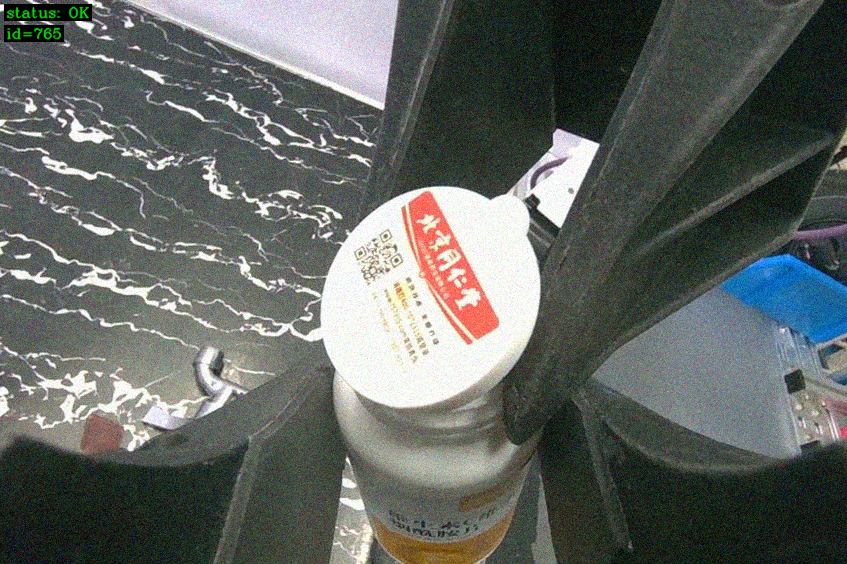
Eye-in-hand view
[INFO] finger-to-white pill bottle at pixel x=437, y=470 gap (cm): 5.3
